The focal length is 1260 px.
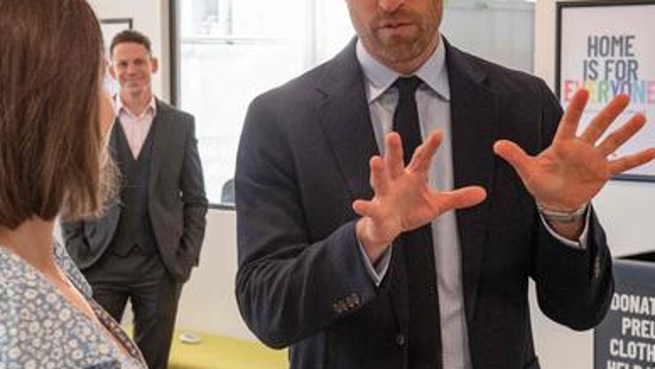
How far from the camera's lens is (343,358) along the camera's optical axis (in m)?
1.97

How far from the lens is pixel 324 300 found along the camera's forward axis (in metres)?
1.83

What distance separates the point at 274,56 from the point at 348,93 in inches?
183

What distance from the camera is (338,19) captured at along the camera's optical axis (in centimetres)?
634

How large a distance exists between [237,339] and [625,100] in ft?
16.3

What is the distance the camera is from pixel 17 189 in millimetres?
1299

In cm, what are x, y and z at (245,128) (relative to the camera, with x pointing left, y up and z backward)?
(14, 9, -209)

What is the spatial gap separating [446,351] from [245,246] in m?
0.36

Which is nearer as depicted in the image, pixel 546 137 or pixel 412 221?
pixel 412 221

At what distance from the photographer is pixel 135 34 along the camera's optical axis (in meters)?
5.59

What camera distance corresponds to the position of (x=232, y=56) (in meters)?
6.88

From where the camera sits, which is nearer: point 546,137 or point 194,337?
point 546,137

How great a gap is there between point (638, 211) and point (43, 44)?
416 cm

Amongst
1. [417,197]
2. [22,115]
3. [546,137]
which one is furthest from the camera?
[546,137]

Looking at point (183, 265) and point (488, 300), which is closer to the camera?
point (488, 300)

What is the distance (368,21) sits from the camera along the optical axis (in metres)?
2.08

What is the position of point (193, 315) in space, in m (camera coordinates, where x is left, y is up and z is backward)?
(0.74, -0.72, -6.96)

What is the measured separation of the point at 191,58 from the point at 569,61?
98.3 inches

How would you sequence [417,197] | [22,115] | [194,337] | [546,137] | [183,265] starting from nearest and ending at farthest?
[22,115] < [417,197] < [546,137] < [183,265] < [194,337]

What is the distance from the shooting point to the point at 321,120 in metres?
2.03

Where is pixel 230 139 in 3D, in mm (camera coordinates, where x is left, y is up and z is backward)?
(535, 251, -6955)

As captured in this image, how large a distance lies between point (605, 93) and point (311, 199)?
11.3ft

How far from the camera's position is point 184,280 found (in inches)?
221
